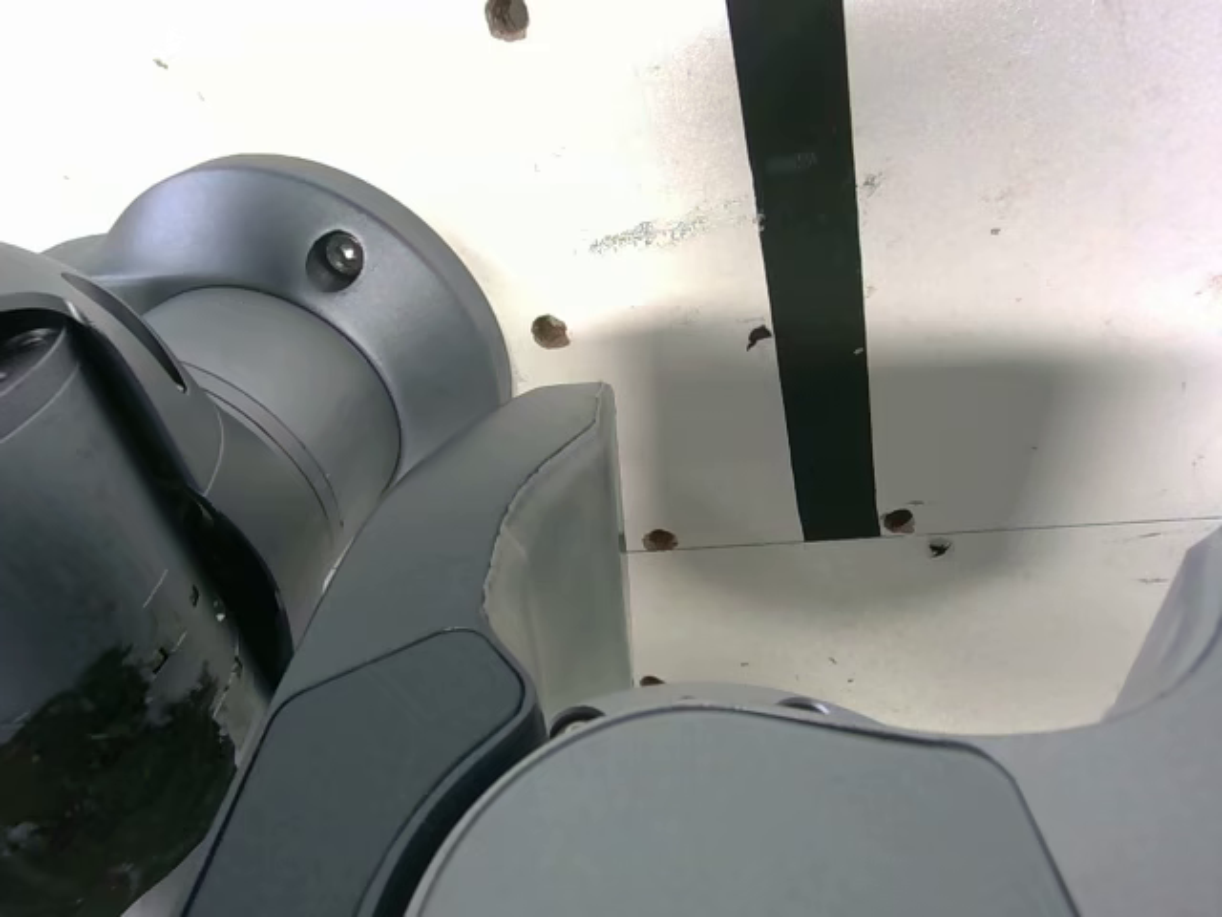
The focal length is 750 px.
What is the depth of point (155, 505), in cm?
10.9
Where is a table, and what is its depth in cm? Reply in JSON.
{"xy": [1070, 191], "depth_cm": 14.2}
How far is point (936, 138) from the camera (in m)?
0.14
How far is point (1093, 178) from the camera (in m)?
0.14
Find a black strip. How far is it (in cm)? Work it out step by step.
Position in the image: (812, 268)
Endpoints: (766, 272), (859, 263)
Size in the image = √((859 - 766)² + (272 - 263)²) = 93 px
Physical size ≈ 1.9 cm
Distance = focal length × physical size / size in the image = 750 × 1.9 / 93 = 15.3 cm
